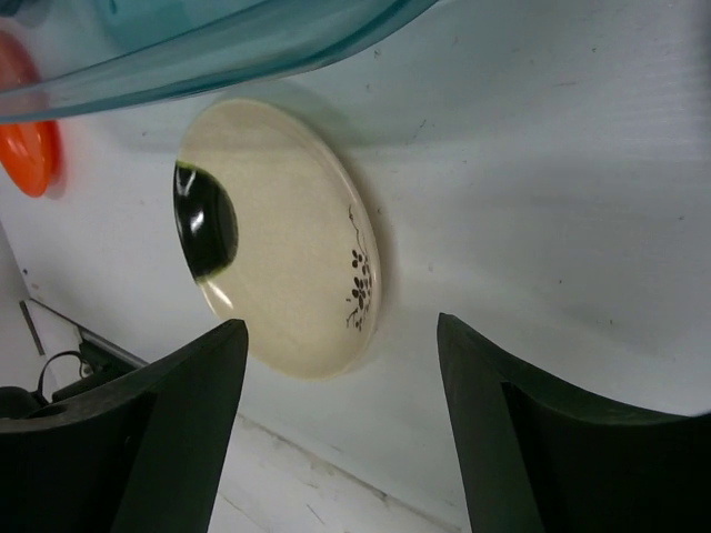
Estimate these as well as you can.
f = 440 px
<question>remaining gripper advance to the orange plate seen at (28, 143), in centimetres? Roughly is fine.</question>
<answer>27 cm</answer>
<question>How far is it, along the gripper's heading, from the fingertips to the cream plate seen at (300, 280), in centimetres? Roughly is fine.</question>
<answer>7 cm</answer>
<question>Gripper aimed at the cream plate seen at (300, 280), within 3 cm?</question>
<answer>no</answer>
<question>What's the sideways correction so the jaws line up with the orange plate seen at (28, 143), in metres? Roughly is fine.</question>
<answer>0.30 m left</answer>
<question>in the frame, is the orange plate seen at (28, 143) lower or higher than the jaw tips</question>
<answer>higher</answer>
